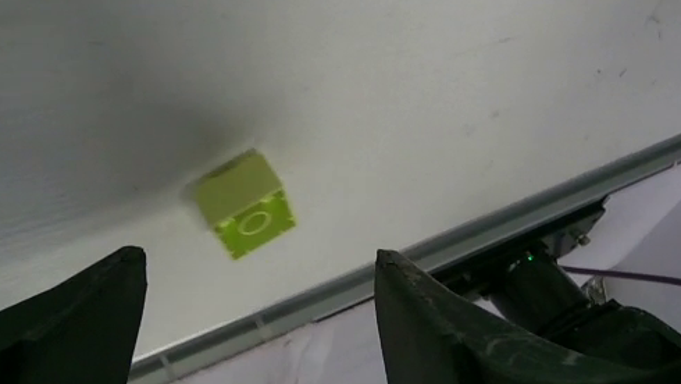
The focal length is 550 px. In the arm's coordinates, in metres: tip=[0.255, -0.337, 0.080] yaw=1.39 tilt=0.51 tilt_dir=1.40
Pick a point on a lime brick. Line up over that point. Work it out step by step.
Lime brick: pixel (243, 209)
Spot straight below the gripper: (170, 122)
Error right in the picture ≈ 0.015 m
Error up in the picture ≈ -0.033 m
Picture right, in the arm's axes = (cos(yaw), sin(yaw)) = (cos(1.39), sin(1.39)) = (0.180, 0.984)
Picture up, in the arm's axes = (-sin(yaw), cos(yaw)) = (-0.984, 0.180)
Move = error right × picture right + error up × picture up = 0.015 × (0.180, 0.984) + (-0.033) × (-0.984, 0.180) = (0.035, 0.009) m
New position = tip + move = (0.255, -0.337) + (0.035, 0.009) = (0.290, -0.328) m
Distance to move = √(0.035² + 0.009²) = 0.036 m
Lined up to begin with (within 0.02 m)? 0.036 ≥ 0.02, so no
